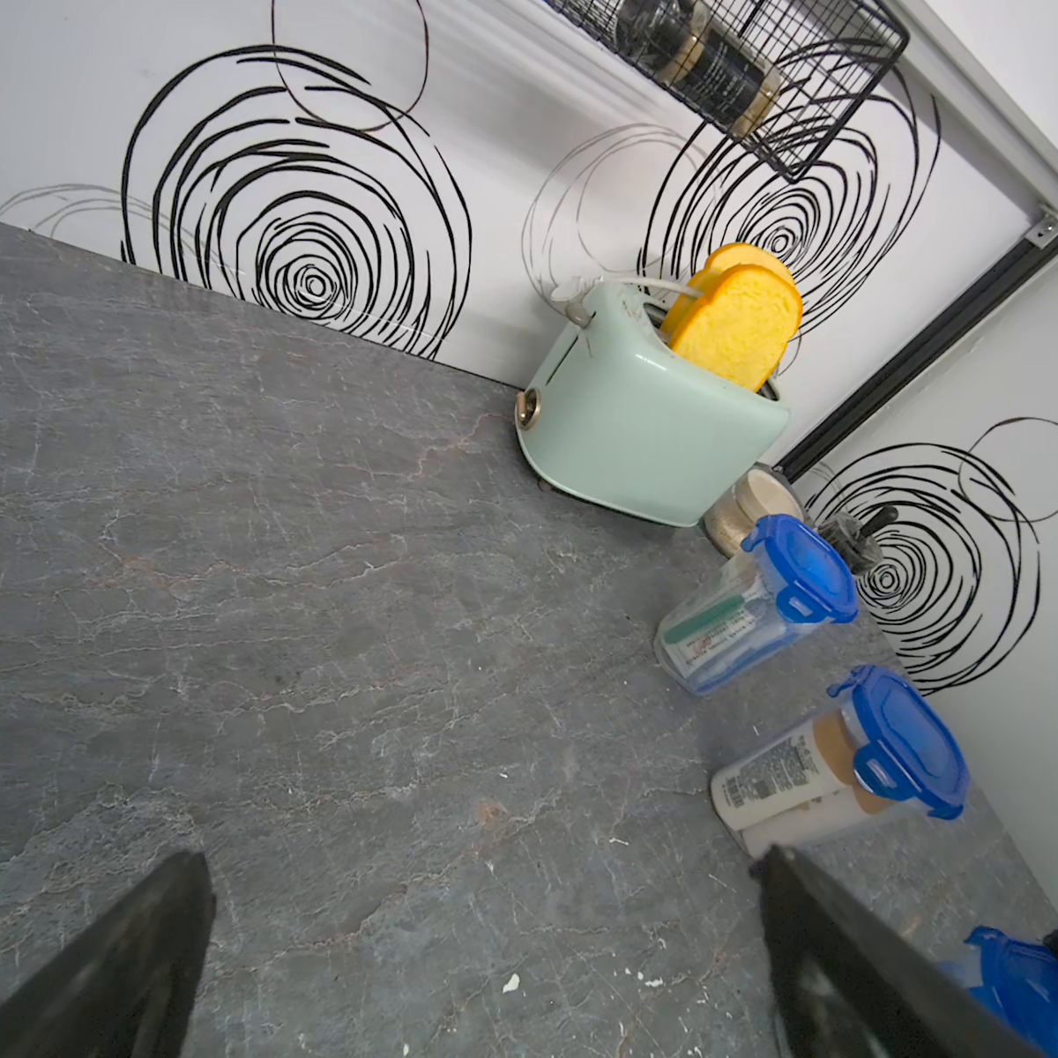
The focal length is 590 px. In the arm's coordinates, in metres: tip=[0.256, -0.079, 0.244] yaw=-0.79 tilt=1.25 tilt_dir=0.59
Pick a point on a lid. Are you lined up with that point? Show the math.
Lid: at (912, 762)
Spot straight below the gripper: (209, 1017)
Offset right in the picture ≈ 0.342 m
Offset up in the picture ≈ 0.115 m
Picture right, in the arm's axes = (cos(yaw), sin(yaw)) = (cos(-0.79), sin(-0.79)) = (0.704, -0.710)
Picture up, in the arm's axes = (-sin(yaw), cos(yaw)) = (0.710, 0.704)
Move = offset right × picture right + offset up × picture up = 0.342 × (0.704, -0.710) + 0.115 × (0.710, 0.704) = (0.322, -0.162) m
New position = tip + move = (0.256, -0.079) + (0.322, -0.162) = (0.578, -0.241) m
Length of the move = √(0.322² + (-0.162)²) = 0.360 m
Lined up (within 0.02 m)? 0.360 ≥ 0.02, so no
